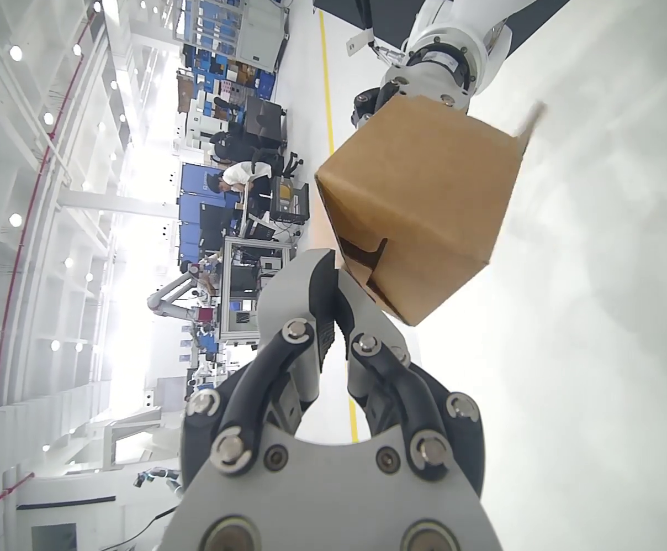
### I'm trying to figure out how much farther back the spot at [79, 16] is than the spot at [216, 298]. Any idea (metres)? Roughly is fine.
1.7 meters

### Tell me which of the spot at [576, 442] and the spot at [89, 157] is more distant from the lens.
the spot at [89, 157]

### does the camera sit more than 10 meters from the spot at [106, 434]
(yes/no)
no

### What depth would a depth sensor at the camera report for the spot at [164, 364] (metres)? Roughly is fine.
7.1 meters

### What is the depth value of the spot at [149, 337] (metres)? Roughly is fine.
7.2 meters

